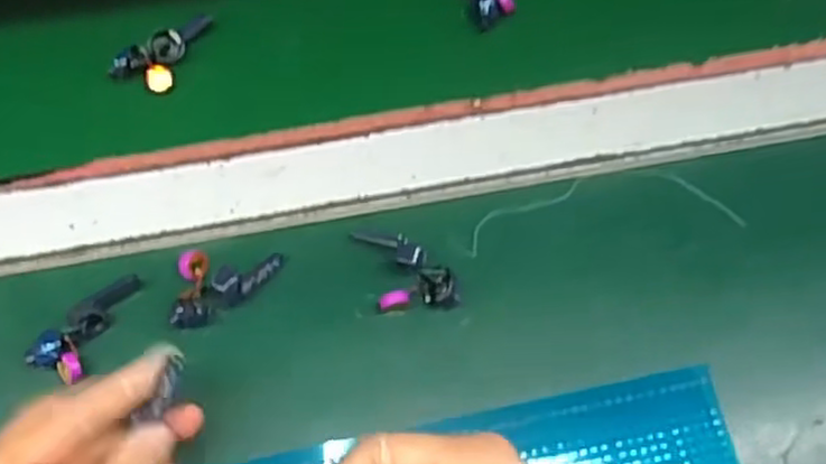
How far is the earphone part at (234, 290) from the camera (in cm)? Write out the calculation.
Edge pixels: (169, 322), (283, 254)
Actual size ≈ 5.6 cm
Apparent size = √((283 - 169)² + (322 - 254)²) = 133 px
Focal length ≈ 810 px
Distance = focal length · actual size / apparent size = 810 · 5.6 / 133 = 34.1 cm
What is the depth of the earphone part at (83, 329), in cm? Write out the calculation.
Edge pixels: (133, 274), (62, 382)
Actual size ≈ 5.4 cm
Apparent size = √((133 - 62)² + (382 - 274)²) = 129 px
Distance = focal length · actual size / apparent size = 810 · 5.4 / 129 = 33.9 cm
